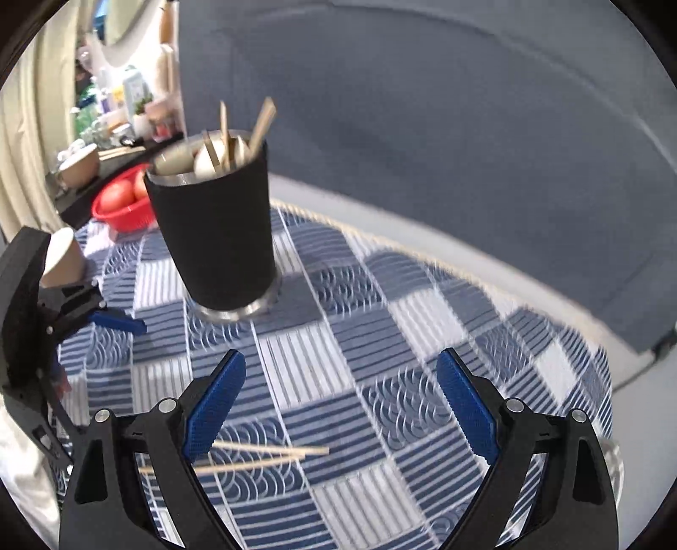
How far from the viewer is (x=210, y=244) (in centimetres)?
18.4

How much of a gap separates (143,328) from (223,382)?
6.44 inches

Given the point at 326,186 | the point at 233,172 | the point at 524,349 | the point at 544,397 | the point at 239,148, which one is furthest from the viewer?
the point at 326,186

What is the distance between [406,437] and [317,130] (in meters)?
0.408

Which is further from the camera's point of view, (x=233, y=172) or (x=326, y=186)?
(x=326, y=186)

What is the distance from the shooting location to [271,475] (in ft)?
0.546

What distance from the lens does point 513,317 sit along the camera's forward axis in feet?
0.962

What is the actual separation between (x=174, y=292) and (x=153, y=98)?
1.791ft

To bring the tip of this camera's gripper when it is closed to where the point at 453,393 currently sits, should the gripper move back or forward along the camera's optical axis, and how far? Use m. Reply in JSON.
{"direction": "back", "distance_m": 0.036}

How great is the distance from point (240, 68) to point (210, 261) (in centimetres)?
36.5

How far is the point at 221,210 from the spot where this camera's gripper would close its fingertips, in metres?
0.127

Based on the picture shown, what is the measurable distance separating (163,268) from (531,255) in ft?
1.714

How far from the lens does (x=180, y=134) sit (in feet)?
1.527

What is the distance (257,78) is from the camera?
31.1 cm

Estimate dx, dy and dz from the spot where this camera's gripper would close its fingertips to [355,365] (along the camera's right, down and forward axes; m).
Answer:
(0.016, 0.044, 0.112)

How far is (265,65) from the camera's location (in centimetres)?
29.1

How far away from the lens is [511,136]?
0.734 ft

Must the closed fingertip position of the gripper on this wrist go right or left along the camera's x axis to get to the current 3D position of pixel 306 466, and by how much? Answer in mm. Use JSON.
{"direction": "left", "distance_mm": 27}

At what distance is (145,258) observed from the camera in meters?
0.297

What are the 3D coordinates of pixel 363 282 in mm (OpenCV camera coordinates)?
(31, 1, 310)

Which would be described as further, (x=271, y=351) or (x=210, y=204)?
(x=271, y=351)

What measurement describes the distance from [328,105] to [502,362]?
406 millimetres

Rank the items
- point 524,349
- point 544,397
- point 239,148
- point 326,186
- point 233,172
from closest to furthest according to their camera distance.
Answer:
point 233,172 → point 239,148 → point 544,397 → point 524,349 → point 326,186

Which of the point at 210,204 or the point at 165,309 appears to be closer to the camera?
the point at 210,204

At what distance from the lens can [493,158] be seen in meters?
0.256

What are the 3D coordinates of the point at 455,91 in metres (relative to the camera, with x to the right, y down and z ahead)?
(0.137, -0.224, 0.222)

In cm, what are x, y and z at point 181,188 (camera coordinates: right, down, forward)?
(-10.3, -6.1, 14.2)
